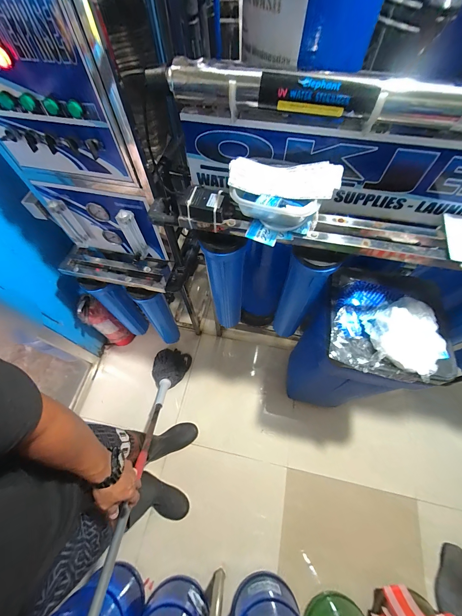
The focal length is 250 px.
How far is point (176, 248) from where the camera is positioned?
94.9cm

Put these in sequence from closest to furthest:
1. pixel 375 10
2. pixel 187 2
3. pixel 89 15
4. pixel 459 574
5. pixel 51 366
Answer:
pixel 187 2 → pixel 375 10 → pixel 89 15 → pixel 459 574 → pixel 51 366

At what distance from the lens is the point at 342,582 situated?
1083mm

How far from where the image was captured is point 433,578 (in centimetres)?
101.6

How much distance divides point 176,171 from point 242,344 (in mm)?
958

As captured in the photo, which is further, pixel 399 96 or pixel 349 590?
pixel 349 590

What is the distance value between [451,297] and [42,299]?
158.2 cm

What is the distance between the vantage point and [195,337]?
4.840ft

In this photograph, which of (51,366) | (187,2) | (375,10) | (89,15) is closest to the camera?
(187,2)

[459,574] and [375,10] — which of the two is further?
[459,574]

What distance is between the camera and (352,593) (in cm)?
104.5

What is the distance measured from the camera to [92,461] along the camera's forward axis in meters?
0.44

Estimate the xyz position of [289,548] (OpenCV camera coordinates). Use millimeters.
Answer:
(290, 1188, 1227)

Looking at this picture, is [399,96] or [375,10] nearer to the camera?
[399,96]

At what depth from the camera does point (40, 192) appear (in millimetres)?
728

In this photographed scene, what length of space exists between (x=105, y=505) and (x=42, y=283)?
2.773 feet

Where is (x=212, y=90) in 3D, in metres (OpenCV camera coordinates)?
(-0.033, -0.382, 0.438)

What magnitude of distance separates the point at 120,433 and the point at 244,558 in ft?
2.75

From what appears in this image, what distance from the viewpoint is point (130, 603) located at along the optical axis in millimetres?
938

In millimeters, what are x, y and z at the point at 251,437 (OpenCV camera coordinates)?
(102, 657, 1263)

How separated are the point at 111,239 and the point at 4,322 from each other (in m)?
0.61

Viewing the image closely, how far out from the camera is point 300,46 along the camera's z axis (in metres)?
0.44

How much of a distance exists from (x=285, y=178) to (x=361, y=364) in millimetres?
490
